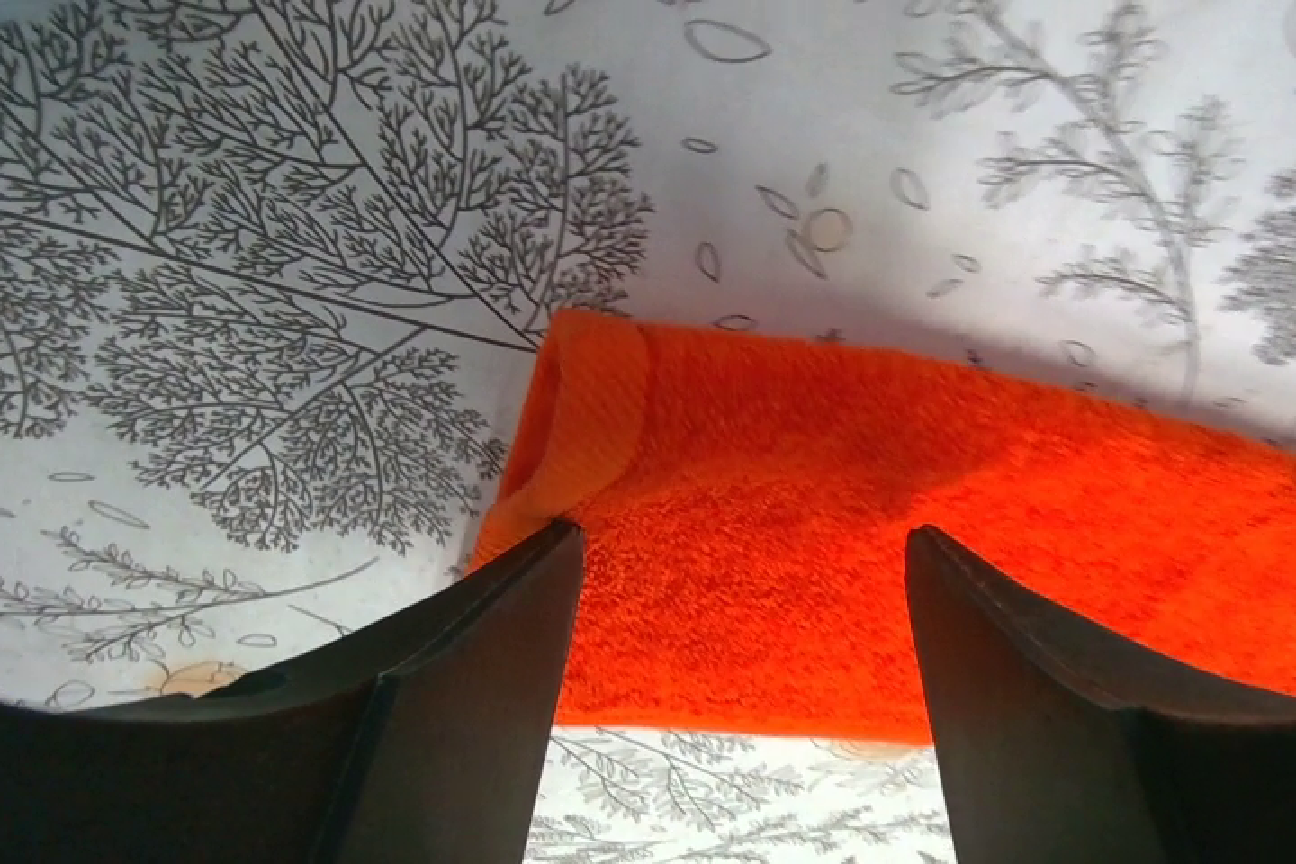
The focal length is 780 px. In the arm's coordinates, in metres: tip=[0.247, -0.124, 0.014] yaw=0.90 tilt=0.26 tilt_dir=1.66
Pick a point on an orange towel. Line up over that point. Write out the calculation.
Orange towel: pixel (744, 458)
Going straight down, the gripper lands at: (737, 520)
Gap right in the image ~ 0.000 m
Gap up in the image ~ 0.019 m
Image right, in the arm's axes = (cos(yaw), sin(yaw)) = (cos(0.90), sin(0.90)) = (0.622, 0.783)
Image up, in the arm's axes = (-sin(yaw), cos(yaw)) = (-0.783, 0.622)
Move = gap right * image right + gap up * image up = 0.000 * (0.622, 0.783) + 0.019 * (-0.783, 0.622) = (-0.015, 0.012) m
New position = tip + move = (0.247, -0.124) + (-0.015, 0.012) = (0.232, -0.112) m
Distance to move = sqrt((-0.015)**2 + 0.012**2) = 0.019 m
Already lined up (within 0.02 m)? 0.019 < 0.02, so yes
